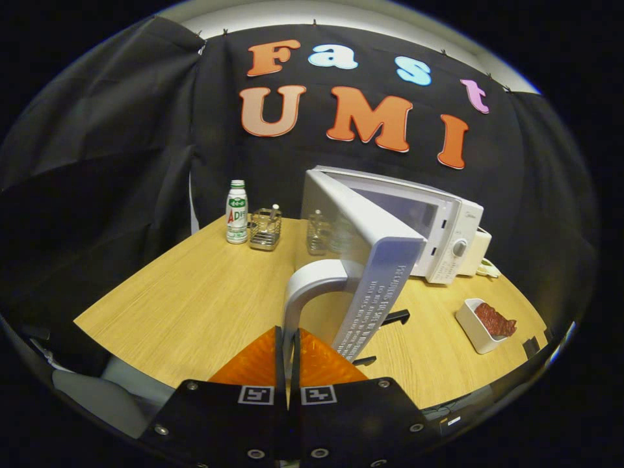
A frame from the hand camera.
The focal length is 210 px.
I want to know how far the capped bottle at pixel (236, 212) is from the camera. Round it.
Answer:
Roughly 52 cm
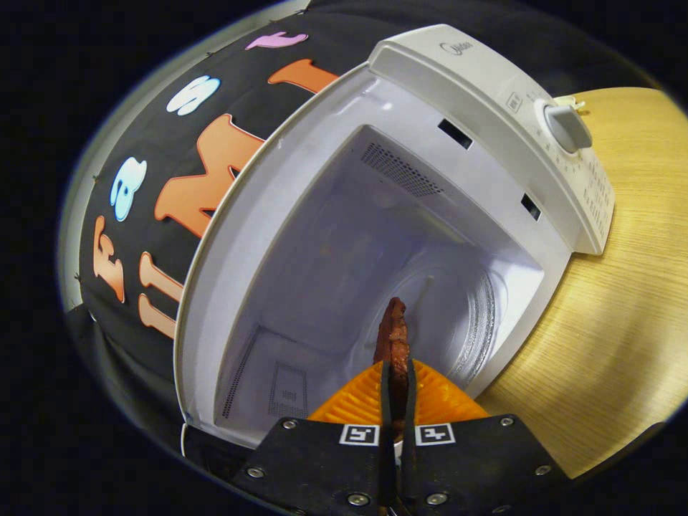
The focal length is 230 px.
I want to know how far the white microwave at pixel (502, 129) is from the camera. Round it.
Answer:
Roughly 9 cm
